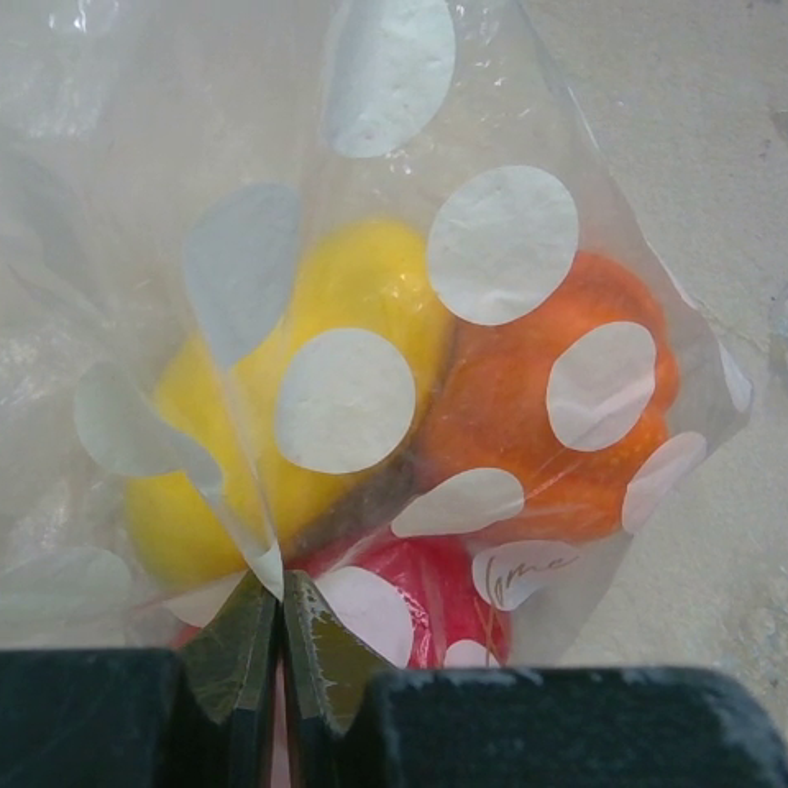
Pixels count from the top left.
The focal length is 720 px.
If the picture loses rows of pixels from its bottom, does the yellow fruit at <361, 288> outlast the orange pumpkin at <488, 430>?
1) yes
2) no
1) yes

Is the list [the orange pumpkin at <488, 430>, the yellow fruit at <361, 288>] already sorted by image x from smallest to largest, with x growing rightward?
1) yes
2) no
2) no

If a tracker's offset is estimated x minus true x (rightward positive), and it put the estimate on the orange pumpkin at <488, 430> when the truth was the yellow fruit at <361, 288>, is the offset negative or positive?
1) negative
2) positive
2) positive

